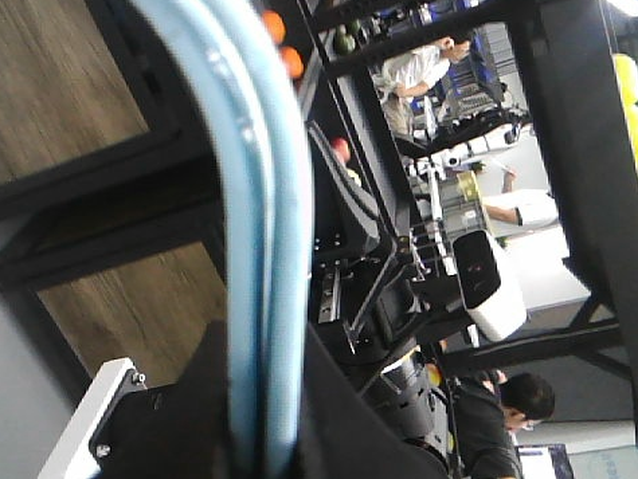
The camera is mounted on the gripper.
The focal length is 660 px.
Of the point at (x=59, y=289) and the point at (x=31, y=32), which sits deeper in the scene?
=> The point at (x=59, y=289) is more distant.
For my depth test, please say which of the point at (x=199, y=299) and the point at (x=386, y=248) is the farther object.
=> The point at (x=199, y=299) is the farther one.
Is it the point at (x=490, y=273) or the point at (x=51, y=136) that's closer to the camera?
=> The point at (x=490, y=273) is the nearer one.
